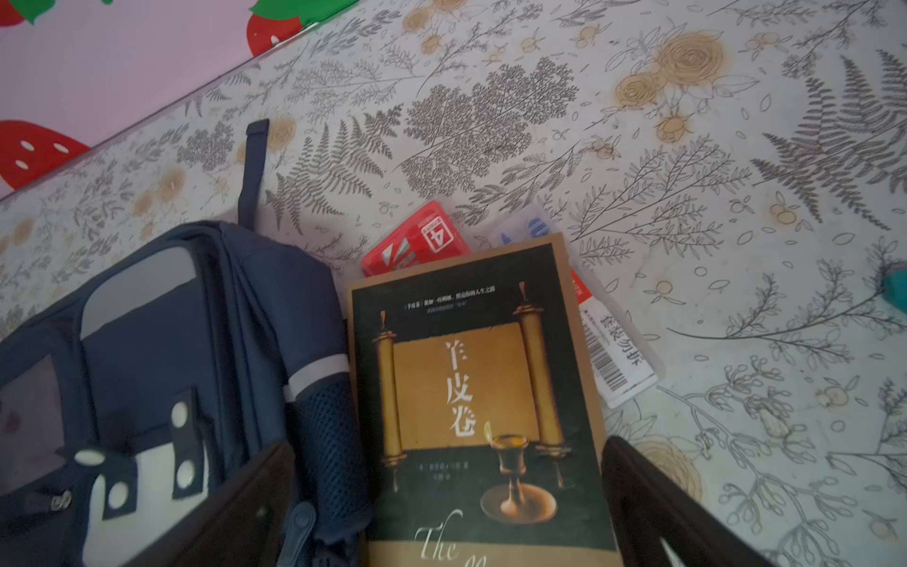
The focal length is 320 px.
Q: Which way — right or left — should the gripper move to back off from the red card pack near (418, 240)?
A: right
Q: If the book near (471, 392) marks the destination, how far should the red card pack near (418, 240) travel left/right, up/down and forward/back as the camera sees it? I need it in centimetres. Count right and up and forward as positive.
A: +3.6, -8.7, -6.0
